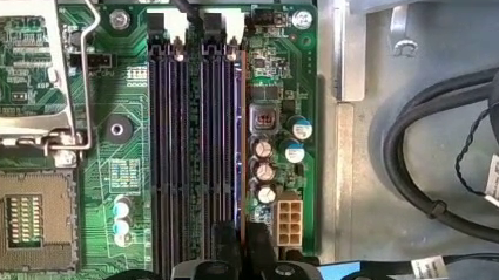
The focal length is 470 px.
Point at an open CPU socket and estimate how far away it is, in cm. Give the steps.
Location: (21, 217)
Endpoints: (24, 172), (24, 271)
Apparent size = 271 - 172 = 99 px
Real size ≈ 4.0 cm
Distance = focal length × real size / apparent size = 470 × 4.0 / 99 = 19.0 cm
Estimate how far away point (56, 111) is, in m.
0.182
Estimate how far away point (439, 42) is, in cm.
20.1
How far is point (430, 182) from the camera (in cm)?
20.8
